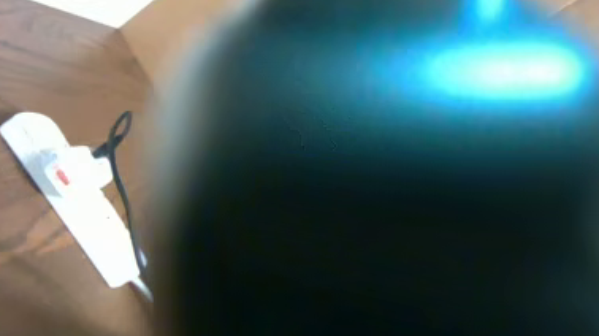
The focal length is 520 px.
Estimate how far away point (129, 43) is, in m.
0.943
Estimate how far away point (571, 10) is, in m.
0.835
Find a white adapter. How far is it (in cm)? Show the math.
Position in the image: (68, 175)
Edges: (28, 113), (137, 265)
Span in pixels = √((137 - 28)² + (265 - 113)²) = 187 px
True span ≈ 19.7 cm
Distance from the camera = focal length · true span / span in pixels = 520 · 19.7 / 187 = 54.8 cm
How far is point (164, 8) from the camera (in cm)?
92.0
